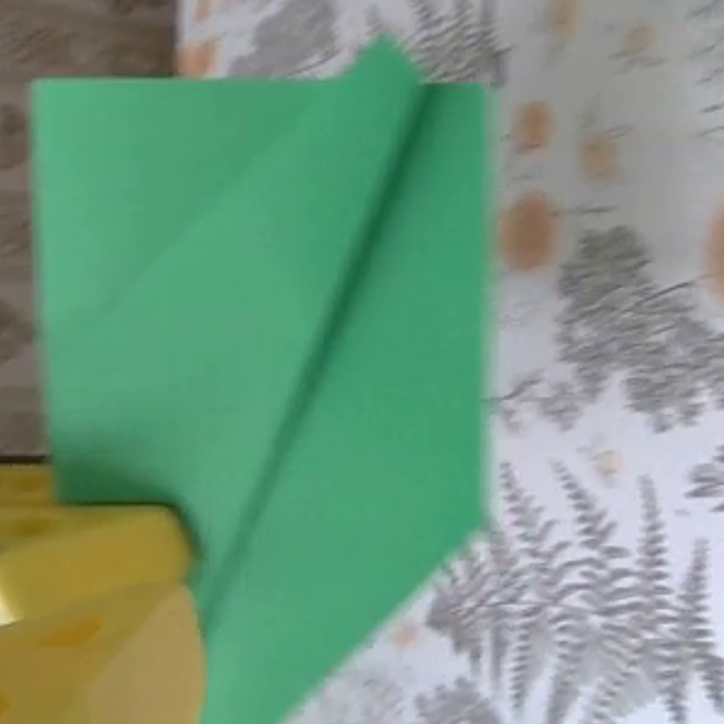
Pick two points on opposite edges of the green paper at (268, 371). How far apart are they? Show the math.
Actual size: about 13.5 cm
Endpoints: (259, 80), (280, 721)
Size in the image = sqrt((280 - 259)^2 + (721 - 80)^2) = 641 px
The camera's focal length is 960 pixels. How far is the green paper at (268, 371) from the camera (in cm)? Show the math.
Distance = focal length * actual size / size in the image = 960 * 13.5 / 641 = 20.2 cm
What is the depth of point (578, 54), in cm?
34.0
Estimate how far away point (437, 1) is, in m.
0.415
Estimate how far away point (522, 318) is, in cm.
35.8
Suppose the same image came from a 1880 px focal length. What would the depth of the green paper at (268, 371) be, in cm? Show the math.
Distance = focal length * actual size / size in the image = 1880 * 13.5 / 641 = 39.6 cm
